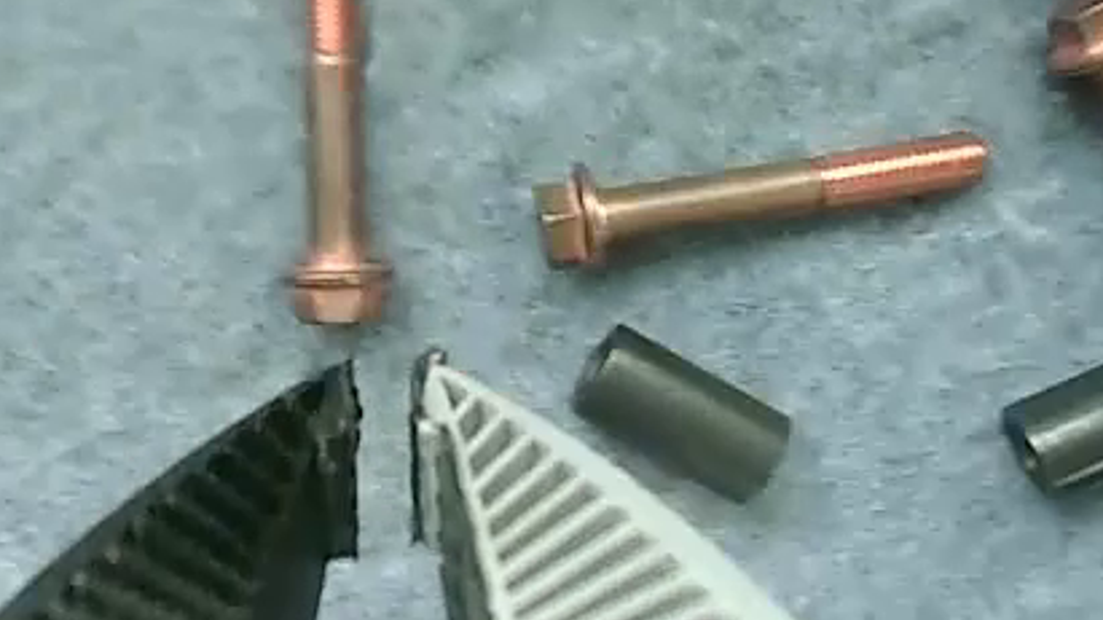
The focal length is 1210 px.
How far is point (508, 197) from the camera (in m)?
0.213
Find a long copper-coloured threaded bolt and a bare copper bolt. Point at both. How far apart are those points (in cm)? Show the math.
Long copper-coloured threaded bolt: at (581, 218), depth ~ 19.9 cm
Bare copper bolt: at (336, 280), depth ~ 20.3 cm
Offset across the image ~ 4.2 cm
Depth offset = 20.3 - 19.9 = 0.4 cm
Straight-line distance = sqrt(offset across the image**2 + depth offset**2) = sqrt(4.2**2 + 0.4**2) = 4.2 cm
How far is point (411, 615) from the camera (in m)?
0.225
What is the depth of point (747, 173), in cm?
20.3
